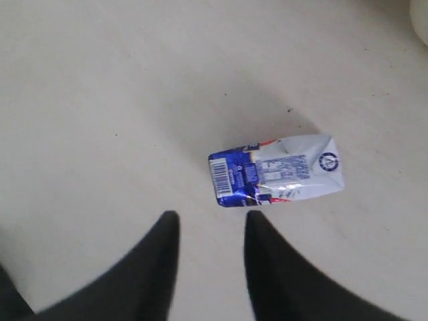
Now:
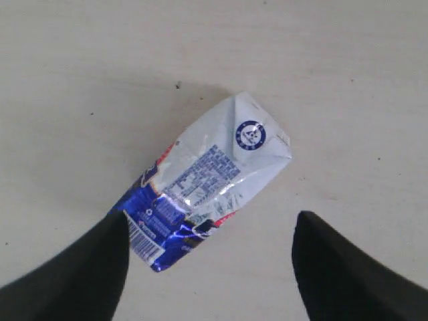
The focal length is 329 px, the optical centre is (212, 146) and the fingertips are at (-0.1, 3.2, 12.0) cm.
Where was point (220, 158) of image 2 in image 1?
[302, 164]
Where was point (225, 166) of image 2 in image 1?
[302, 169]
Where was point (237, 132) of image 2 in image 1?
[322, 155]
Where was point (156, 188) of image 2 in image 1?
[253, 157]
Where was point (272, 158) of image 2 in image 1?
[333, 182]
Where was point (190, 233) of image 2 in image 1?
[252, 196]
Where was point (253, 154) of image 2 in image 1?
[324, 173]
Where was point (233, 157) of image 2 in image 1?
[311, 167]
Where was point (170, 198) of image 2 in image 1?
[258, 168]
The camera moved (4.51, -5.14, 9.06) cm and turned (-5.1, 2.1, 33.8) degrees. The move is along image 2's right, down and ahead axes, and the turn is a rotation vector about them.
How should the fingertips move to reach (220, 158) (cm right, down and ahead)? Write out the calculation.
Same point in image 1: (302, 164)
Lens distortion: small
Without the rotation = (302, 164) rotated by (5.1, -2.1, -33.8) degrees = (277, 87)
Shift in y = 87 - 158 = -71 px
Pixels from centre = 87 - 146 = -59 px
Depth = (focal length · move down - pixels from centre · move ahead) / shift = (329 · (-5.14) - (-59) · 9.06) / (-71) = (-1691.06 - (-534.54)) / (-71) = -1156.52 / (-71) = 16.3 cm
Right of the camera = (x - centre x) · depth / focal length = (220 - 212) · 16.3 / 329 = 0.4 cm
Down from the camera = (y - centre y) · depth / focal length = (158 - 146) · 16.3 / 329 = 0.6 cm
Offset = (right, down, depth) - fingertips = (0.4, 0.6, 16.3) - (-0.1, 3.2, 12.0) = (0.5, -2.6, 4.3) cm
Between the fingers? no
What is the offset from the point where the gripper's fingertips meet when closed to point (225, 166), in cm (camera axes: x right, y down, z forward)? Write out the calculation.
Same point in image 1: (302, 169)
Lens distortion: small
Without the rotation = (302, 169) rotated by (5.1, -2.1, -33.8) degrees = (279, 91)
Shift in y = 91 - 166 = -75 px
Pixels from centre = 91 - 146 = -55 px
Depth = (focal length · move down - pixels from centre · move ahead) / shift = (329 · (-5.14) - (-55) · 9.06) / (-75) = (-1691.06 - (-498.3)) / (-75) = -1192.76 / (-75) = 15.9 cm
Right of the camera = (x - centre x) · depth / focal length = (225 - 212) · 15.9 / 329 = 0.6 cm
Down from the camera = (y - centre y) · depth / focal length = (166 - 146) · 15.9 / 329 = 1.0 cm
Offset = (right, down, depth) - fingertips = (0.6, 1.0, 15.9) - (-0.1, 3.2, 12.0) = (0.7, -2.2, 3.9) cm
Between the fingers? no
